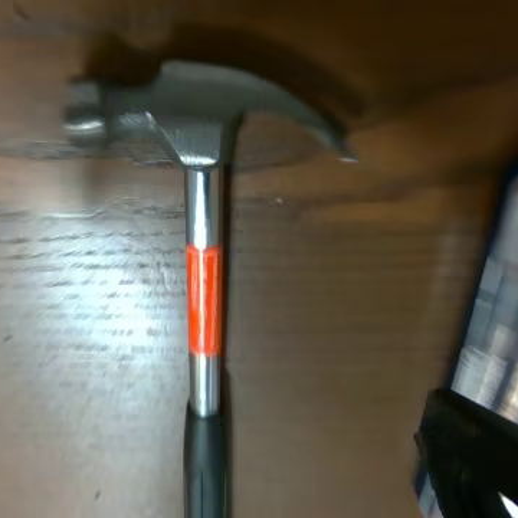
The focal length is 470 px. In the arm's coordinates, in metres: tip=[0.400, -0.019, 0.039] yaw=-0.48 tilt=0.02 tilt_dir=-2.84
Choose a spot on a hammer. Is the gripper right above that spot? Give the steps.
Hammer: pixel (197, 288)
Where the gripper would land: (195, 318)
Offset right in the image ≈ 0.001 m
Offset up in the image ≈ 0.009 m
Image right, in the arm's axes = (cos(yaw), sin(yaw)) = (cos(-0.48), sin(-0.48)) = (0.887, -0.462)
Image up, in the arm's axes = (-sin(yaw), cos(yaw)) = (0.462, 0.887)
Move = offset right × image right + offset up × image up = 0.001 × (0.887, -0.462) + 0.009 × (0.462, 0.887) = (0.005, 0.008) m
Goal = tip + move = (0.400, -0.019) + (0.005, 0.008) = (0.405, -0.011) m
Distance to move = √(0.005² + 0.008²) = 0.009 m
Lined up (within 0.02 m)? 0.009 < 0.02, so yes
